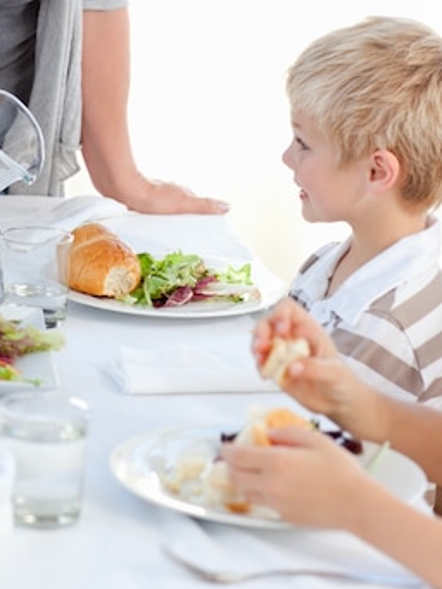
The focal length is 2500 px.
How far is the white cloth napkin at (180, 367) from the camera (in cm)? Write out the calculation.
Endpoints: (105, 370), (256, 366)
True span ~ 14.6 cm
Apparent span = sqrt((256 - 105)**2 + (370 - 366)**2) = 151 px
Depth = focal length * true span / apparent span = 2500 * 14.6 / 151 = 241.7 cm
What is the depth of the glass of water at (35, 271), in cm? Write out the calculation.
Endpoints: (47, 227), (47, 327)
True span ~ 10.4 cm
Apparent span = 327 - 227 = 100 px
Depth = focal length * true span / apparent span = 2500 * 10.4 / 100 = 260.0 cm
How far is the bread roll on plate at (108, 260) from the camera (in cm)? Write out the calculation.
Endpoints: (98, 223), (98, 298)
True span ~ 8.1 cm
Apparent span = 298 - 223 = 75 px
Depth = focal length * true span / apparent span = 2500 * 8.1 / 75 = 270.0 cm
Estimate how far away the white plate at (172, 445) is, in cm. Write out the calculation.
Endpoints: (110, 462), (425, 500)
True span ~ 27.3 cm
Apparent span = sqrt((425 - 110)**2 + (500 - 462)**2) = 317 px
Depth = focal length * true span / apparent span = 2500 * 27.3 / 317 = 215.3 cm
